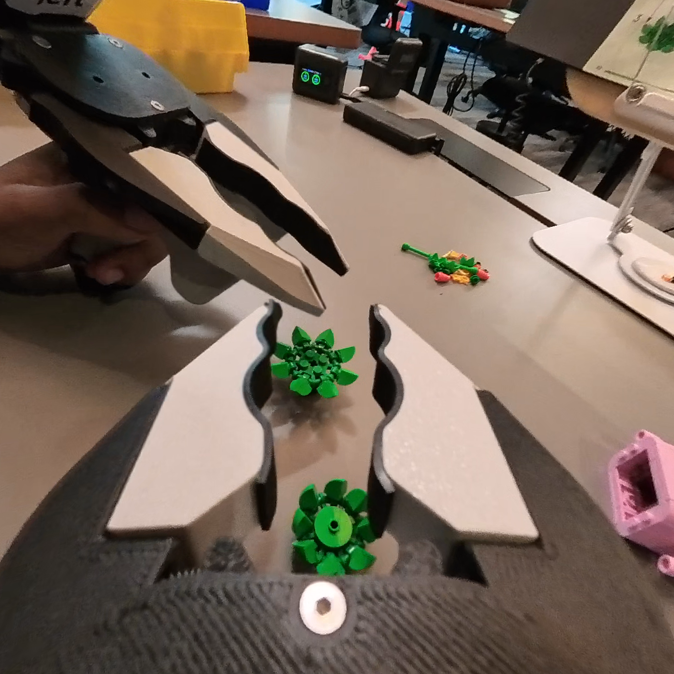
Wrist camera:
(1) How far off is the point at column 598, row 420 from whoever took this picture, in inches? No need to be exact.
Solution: 10 inches
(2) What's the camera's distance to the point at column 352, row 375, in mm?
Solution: 202 millimeters
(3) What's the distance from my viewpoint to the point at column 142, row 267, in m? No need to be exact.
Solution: 0.22 meters
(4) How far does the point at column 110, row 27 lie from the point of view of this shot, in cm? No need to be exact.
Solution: 41 centimeters
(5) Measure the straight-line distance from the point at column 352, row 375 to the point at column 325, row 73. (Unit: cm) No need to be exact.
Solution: 57 centimeters
